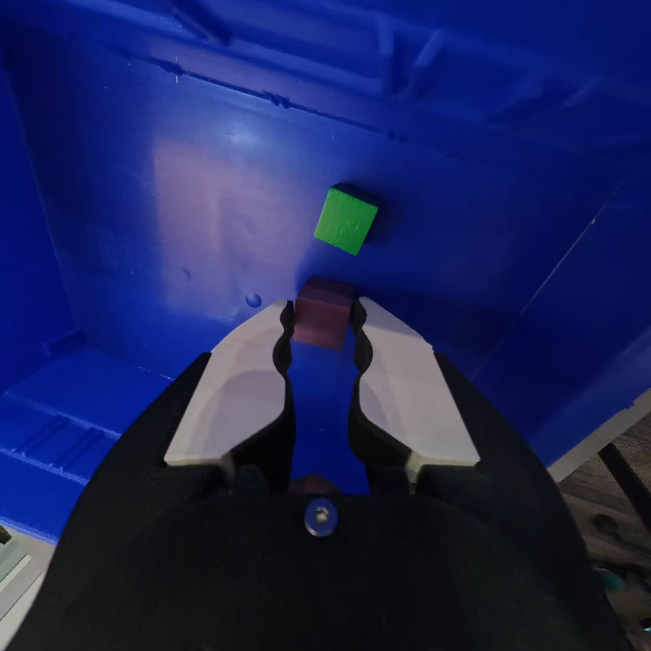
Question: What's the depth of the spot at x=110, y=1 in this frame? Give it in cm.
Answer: In camera coordinates, the spot at x=110, y=1 has a depth of 6.8 cm.

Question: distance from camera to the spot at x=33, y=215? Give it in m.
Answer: The camera sees the spot at x=33, y=215 at a depth of 0.154 m.

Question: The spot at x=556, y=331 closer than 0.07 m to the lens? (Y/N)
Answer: N.

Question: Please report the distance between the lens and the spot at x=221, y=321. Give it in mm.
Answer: The range from the camera to the spot at x=221, y=321 is 172 mm.

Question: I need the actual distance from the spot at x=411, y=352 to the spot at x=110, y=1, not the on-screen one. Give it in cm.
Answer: The spot at x=411, y=352 and the spot at x=110, y=1 are 12.3 cm apart.

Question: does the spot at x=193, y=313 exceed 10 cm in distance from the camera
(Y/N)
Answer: Y.

